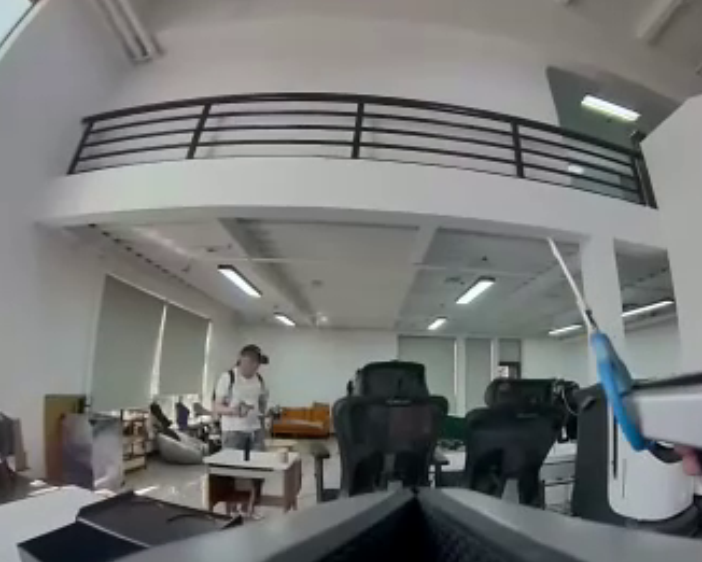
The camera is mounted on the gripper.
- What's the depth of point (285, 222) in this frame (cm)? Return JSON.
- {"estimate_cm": 321.8}
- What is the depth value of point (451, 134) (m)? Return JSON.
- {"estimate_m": 2.806}
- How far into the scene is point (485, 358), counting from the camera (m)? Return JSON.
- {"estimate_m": 5.578}
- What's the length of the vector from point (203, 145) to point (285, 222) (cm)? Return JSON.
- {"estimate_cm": 104.1}
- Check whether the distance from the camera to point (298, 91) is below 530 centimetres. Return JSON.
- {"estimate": true}
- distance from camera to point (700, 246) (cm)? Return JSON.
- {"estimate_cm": 188.0}
